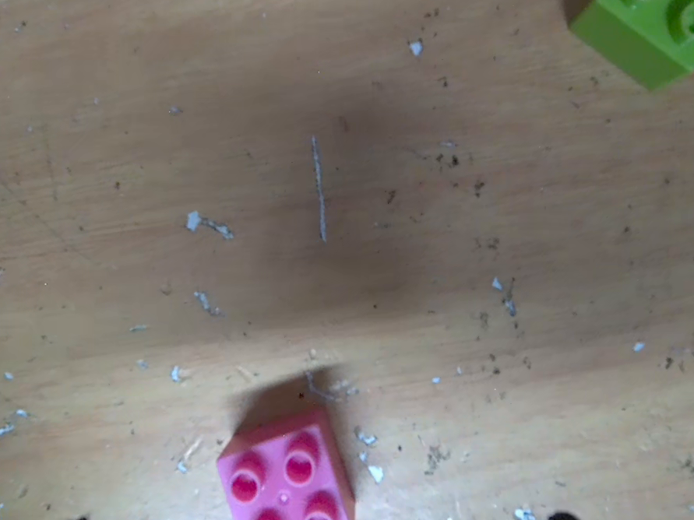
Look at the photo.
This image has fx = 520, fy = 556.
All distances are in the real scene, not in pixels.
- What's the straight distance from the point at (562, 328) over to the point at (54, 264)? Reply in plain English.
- The estimated distance from the point at (54, 264) to the point at (562, 328) is 16.2 cm.
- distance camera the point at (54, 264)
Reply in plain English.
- From the lens, the point at (54, 264) is about 16.6 cm away.
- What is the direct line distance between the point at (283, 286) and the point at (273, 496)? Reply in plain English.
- Between the point at (283, 286) and the point at (273, 496), the distance is 5.7 cm.
